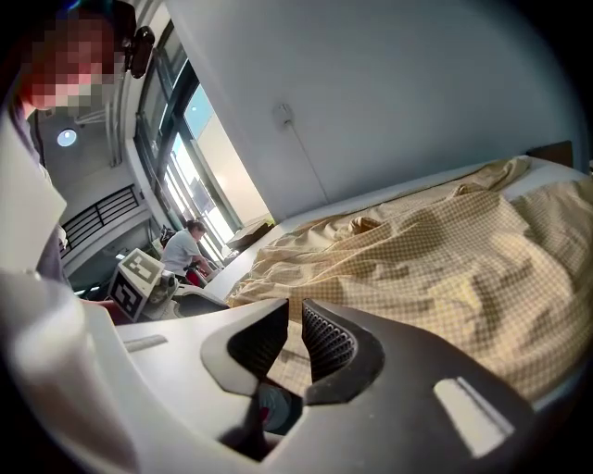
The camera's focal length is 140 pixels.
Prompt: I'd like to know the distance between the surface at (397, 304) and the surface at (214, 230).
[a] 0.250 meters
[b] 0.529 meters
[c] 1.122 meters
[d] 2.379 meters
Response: [d]

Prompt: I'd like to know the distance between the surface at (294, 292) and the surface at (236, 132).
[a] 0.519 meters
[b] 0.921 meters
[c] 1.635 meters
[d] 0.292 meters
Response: [b]

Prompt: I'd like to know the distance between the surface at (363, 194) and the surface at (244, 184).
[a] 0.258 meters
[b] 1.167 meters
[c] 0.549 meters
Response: [b]

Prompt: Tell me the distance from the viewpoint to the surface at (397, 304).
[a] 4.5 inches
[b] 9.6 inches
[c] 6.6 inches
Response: [a]

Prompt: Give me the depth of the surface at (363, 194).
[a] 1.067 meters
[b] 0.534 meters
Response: [b]

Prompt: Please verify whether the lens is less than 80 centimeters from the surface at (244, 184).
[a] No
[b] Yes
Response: [a]

